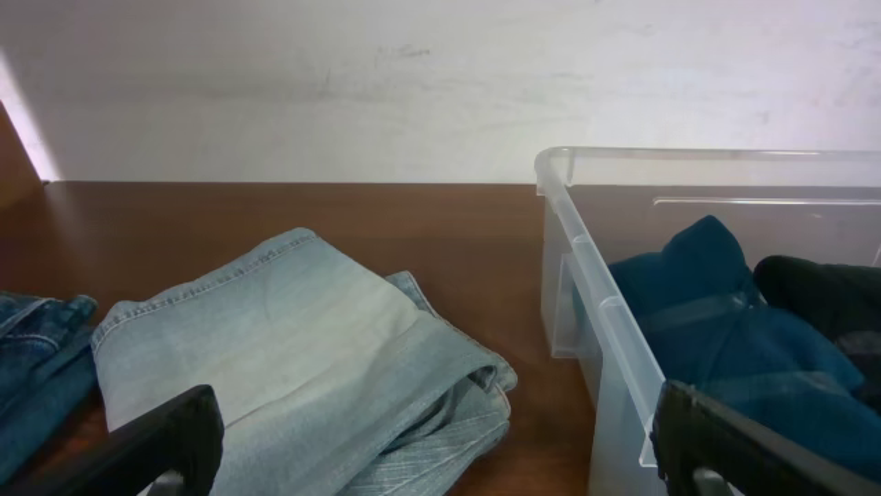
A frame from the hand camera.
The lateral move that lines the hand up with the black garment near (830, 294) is 236 millimeters to the right.
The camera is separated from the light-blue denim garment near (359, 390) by 265 millimeters.
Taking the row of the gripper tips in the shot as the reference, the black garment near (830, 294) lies above it.
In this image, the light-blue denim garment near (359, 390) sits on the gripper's left.
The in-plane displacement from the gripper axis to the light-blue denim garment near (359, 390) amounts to 48 millimeters to the left and 120 millimeters down.
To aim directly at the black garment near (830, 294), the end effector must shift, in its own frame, down.
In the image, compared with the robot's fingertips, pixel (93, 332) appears higher.
